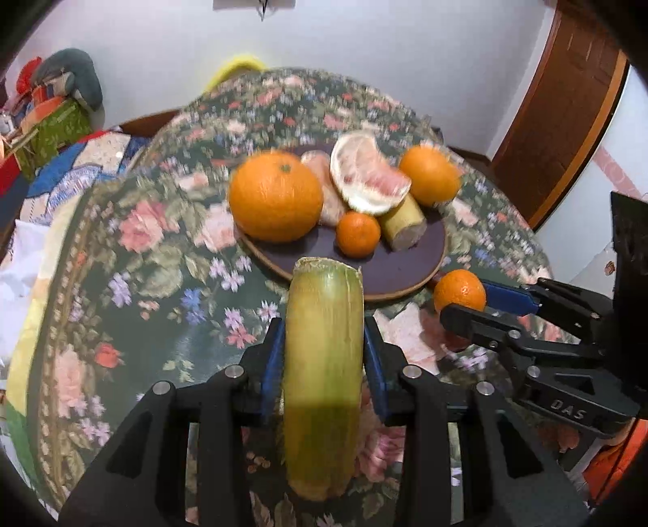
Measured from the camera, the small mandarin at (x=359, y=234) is 0.177 metres away.
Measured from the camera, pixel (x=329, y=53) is 1.014 metres away.
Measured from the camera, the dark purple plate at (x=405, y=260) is 0.200 metres away.
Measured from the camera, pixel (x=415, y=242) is 0.213 metres away.
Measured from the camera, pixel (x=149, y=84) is 0.840 metres away.
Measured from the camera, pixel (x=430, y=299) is 0.181 metres away.
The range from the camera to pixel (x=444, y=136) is 1.647 metres.
